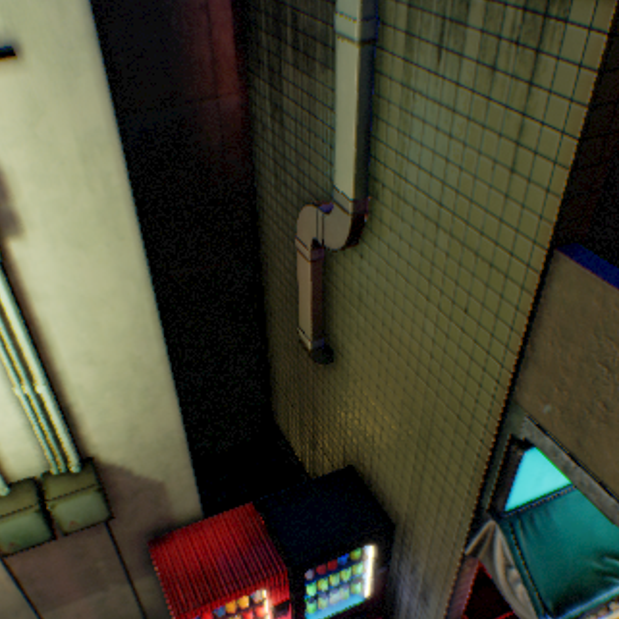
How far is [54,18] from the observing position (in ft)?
11.4

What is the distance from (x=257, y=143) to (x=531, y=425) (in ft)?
14.3

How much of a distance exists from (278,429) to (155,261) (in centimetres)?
329

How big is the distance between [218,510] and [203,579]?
3.22m

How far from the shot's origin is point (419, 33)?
13.1ft

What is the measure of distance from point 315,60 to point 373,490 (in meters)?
4.00

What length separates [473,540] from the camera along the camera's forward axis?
4746 millimetres

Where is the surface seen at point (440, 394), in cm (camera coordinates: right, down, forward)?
(99, 67, 463)

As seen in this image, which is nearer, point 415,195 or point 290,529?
point 415,195

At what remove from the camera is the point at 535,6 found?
3148 mm

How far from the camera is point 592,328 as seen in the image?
127 inches

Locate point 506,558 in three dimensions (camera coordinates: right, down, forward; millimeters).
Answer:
(1499, 1906, 4443)

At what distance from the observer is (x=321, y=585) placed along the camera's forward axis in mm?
6035

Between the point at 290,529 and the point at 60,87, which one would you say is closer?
the point at 60,87

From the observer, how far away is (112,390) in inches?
185

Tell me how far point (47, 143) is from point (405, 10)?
222cm

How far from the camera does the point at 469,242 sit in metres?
3.94

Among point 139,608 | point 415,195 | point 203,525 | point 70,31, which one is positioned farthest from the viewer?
point 139,608

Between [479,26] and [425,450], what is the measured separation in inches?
119

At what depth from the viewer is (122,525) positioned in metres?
5.46

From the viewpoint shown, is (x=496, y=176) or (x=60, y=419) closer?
(x=496, y=176)

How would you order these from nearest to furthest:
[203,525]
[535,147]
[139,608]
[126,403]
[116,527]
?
[535,147] → [126,403] → [116,527] → [203,525] → [139,608]

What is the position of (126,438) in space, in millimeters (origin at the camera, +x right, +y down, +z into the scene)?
(-1526, 1101, 4982)
